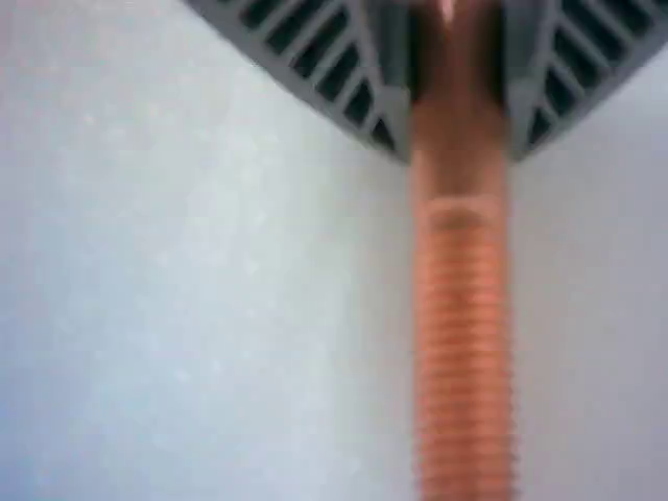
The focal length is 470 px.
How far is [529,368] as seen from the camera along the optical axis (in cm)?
13.2

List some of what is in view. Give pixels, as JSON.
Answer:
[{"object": "copper threaded bolt", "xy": [459, 313]}]
